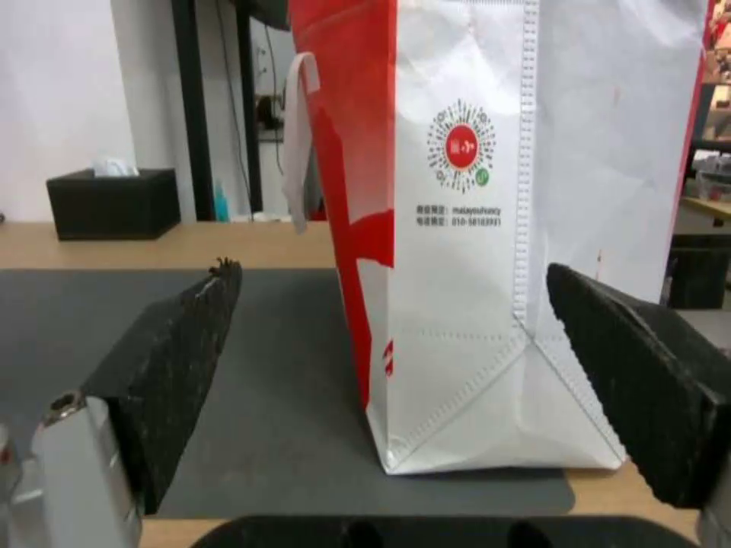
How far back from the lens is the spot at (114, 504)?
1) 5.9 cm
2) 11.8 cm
1
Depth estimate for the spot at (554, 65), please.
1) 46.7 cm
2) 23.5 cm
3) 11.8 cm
2
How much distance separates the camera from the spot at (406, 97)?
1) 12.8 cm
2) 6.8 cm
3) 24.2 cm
3
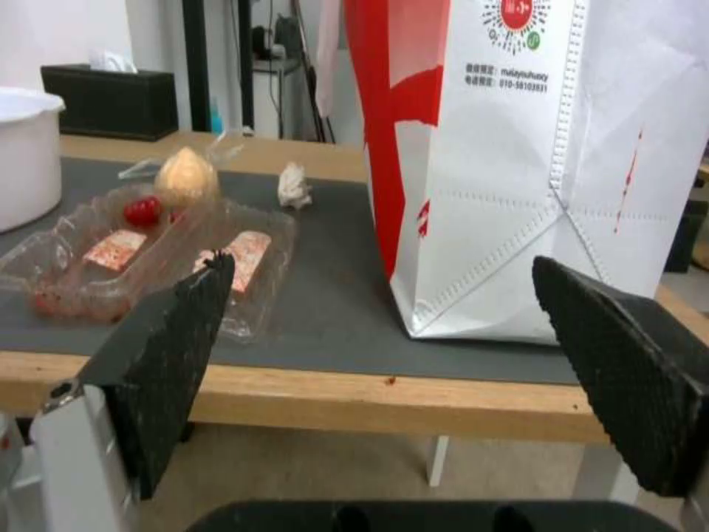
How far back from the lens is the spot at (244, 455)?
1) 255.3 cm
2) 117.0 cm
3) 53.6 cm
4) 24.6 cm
2
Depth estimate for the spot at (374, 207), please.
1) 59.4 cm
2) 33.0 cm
2
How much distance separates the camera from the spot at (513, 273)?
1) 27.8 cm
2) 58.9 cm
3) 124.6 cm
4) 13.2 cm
1
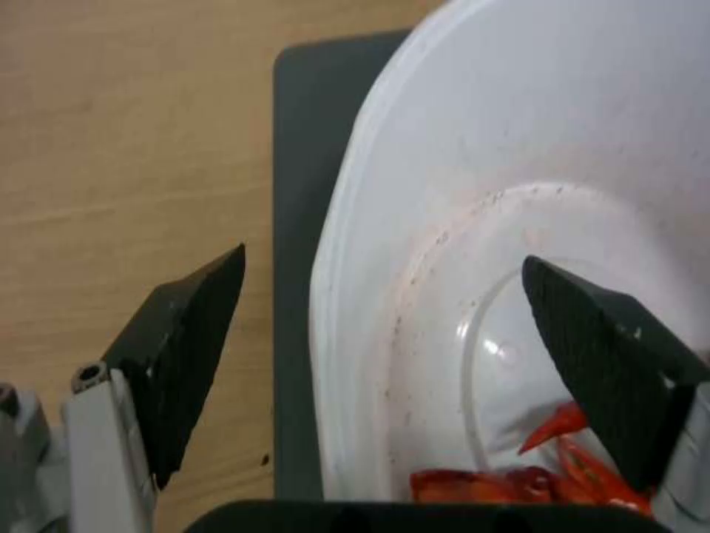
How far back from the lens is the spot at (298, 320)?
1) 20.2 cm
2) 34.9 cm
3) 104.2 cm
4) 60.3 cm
1
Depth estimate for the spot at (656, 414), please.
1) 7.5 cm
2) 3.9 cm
1
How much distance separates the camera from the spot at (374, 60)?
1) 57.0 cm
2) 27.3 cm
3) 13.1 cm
2
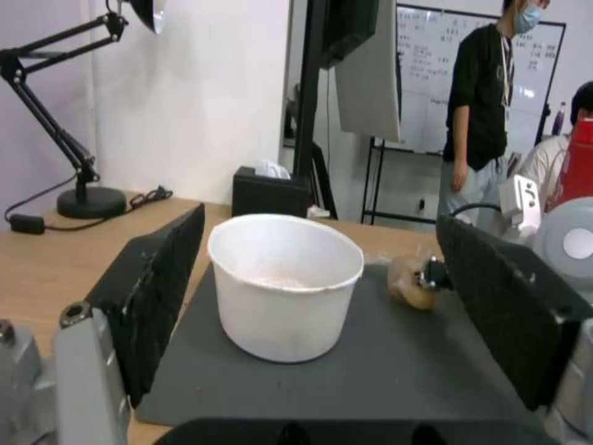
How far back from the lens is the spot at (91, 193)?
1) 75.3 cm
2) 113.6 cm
1
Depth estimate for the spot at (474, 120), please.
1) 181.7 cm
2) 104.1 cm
1
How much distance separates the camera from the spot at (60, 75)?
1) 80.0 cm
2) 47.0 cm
1
